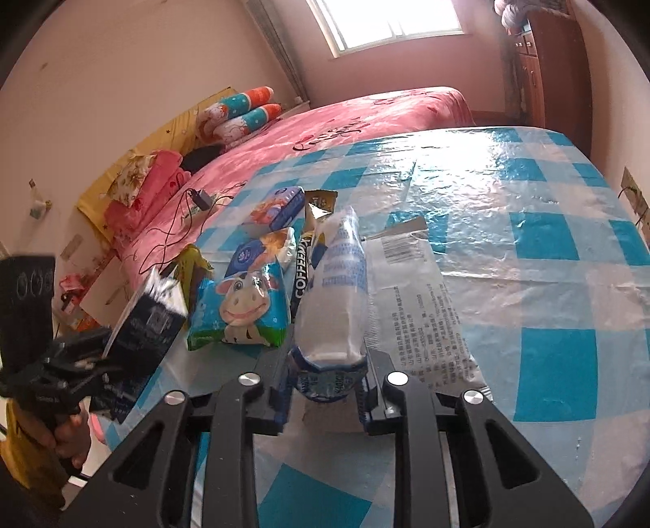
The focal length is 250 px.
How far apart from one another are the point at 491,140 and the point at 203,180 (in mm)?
1460

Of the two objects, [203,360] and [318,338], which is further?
[203,360]

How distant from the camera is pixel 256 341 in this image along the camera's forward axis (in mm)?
167

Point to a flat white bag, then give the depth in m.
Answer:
(414, 309), 0.128 m

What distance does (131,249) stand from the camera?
1108mm

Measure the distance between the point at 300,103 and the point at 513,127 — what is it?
2874 millimetres

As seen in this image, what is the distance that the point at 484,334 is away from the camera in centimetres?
12.2

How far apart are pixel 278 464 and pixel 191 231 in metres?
0.819

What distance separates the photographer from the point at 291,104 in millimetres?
2593

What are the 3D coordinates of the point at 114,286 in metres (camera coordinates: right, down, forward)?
(-1.595, 0.134, 1.362)

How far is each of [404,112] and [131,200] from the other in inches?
64.16

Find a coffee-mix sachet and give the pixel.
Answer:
(303, 272)

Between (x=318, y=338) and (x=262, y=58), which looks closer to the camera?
(x=318, y=338)

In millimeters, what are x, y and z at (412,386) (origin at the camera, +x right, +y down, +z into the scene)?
(28, 38, 72)

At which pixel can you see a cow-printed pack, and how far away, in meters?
[240, 309], 0.177 meters

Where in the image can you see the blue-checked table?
(549, 244)

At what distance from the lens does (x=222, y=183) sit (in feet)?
3.318

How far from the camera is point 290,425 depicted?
5.06 inches

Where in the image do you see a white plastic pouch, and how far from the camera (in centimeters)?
(333, 309), 10.8 centimeters

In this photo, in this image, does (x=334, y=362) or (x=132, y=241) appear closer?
(x=334, y=362)

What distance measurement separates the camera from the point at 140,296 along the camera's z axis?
12.8 cm

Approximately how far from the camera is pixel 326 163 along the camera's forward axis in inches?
15.36
